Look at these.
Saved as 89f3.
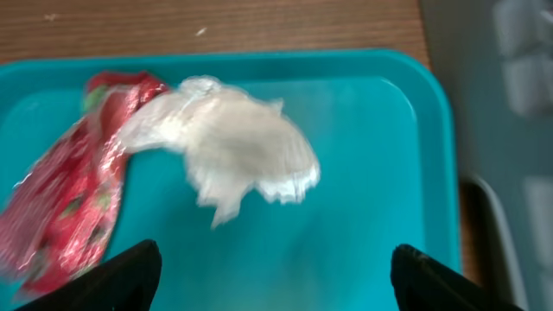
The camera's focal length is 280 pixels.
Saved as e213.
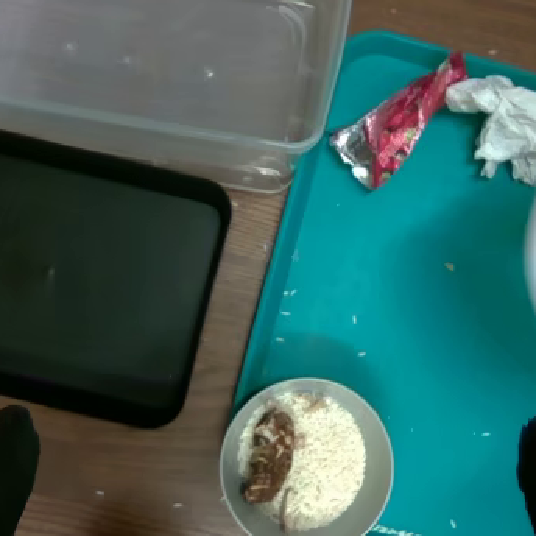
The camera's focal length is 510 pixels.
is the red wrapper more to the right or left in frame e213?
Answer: right
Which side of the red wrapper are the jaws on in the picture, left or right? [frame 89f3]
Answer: right
